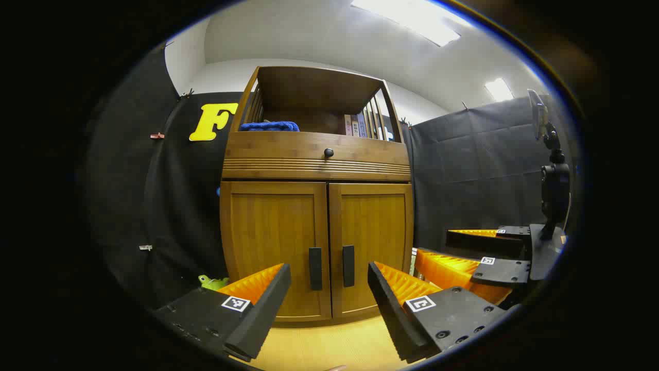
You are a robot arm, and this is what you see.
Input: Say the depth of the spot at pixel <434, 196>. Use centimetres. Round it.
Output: 115 centimetres
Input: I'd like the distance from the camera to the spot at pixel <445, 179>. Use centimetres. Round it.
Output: 108 centimetres
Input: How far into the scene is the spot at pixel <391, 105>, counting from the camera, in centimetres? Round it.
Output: 62 centimetres
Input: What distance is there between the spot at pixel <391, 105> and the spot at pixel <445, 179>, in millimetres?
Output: 872 millimetres
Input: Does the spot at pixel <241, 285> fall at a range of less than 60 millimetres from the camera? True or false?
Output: False
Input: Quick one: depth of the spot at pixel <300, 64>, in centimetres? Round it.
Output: 124 centimetres
